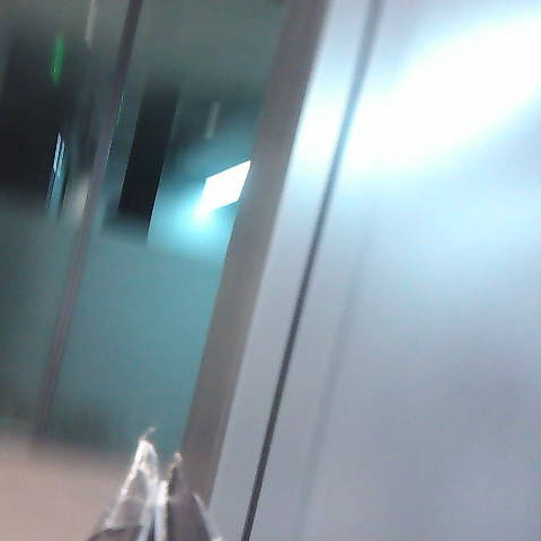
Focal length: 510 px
According to the camera on the gripper, do we move up or down to point at the dark strip at (373, 17)?
Up.

How far does the arm still need to advance before the fingertips are even with the dark strip at (373, 17) in inches?
10 inches.

Left of the end effector or right of it, where's the dark strip at (373, 17)?
Right.

